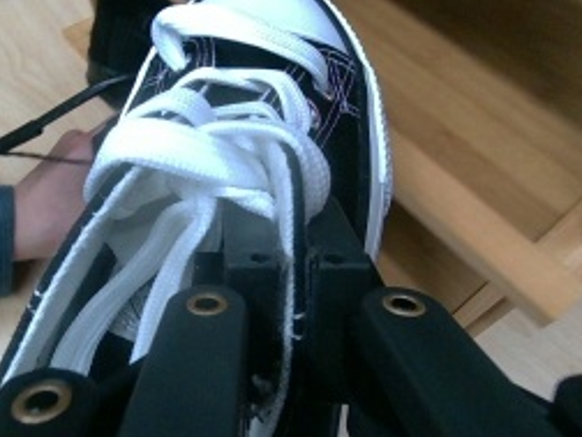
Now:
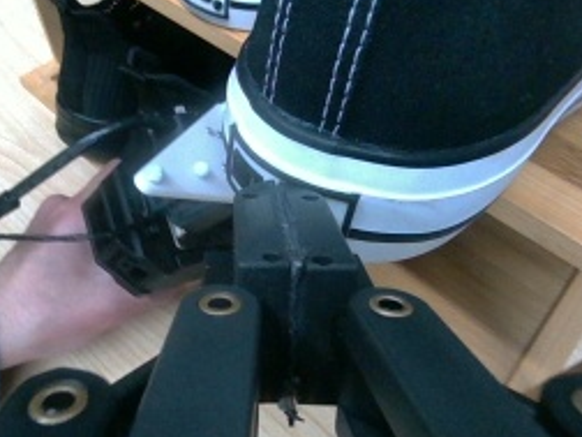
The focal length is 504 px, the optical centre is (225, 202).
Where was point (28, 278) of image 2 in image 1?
[44, 192]
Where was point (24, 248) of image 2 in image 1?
[45, 167]
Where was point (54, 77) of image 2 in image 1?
[89, 32]
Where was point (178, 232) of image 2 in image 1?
hidden
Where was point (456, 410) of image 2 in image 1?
on the gripper
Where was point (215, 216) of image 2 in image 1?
hidden
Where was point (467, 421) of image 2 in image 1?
on the gripper
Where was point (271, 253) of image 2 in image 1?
on the gripper
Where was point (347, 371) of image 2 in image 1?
on the gripper
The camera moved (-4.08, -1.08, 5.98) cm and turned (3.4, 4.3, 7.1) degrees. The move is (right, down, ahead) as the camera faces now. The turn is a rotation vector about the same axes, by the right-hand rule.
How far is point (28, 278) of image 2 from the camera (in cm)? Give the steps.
In image 1: (44, 192)
Lens distortion: small
With the camera's turn undone = (44, 192) rotated by (-3.4, -4.3, -7.1) degrees = (2, 248)
Parallax in y = 248 - 278 = -30 px
Pixels from centre = 248 - 202 = 46 px
Depth = (focal length * move down - pixels from centre * move ahead) / parallax = (504 * (-1.08) - 46 * 5.98) / (-30) = (-544.32 - 275.08) / (-30) = -819.4 / (-30) = 27.3 cm
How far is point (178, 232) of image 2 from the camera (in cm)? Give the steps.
In image 1: hidden, so can't triangulate
Estimated depth ~ 25.1 cm
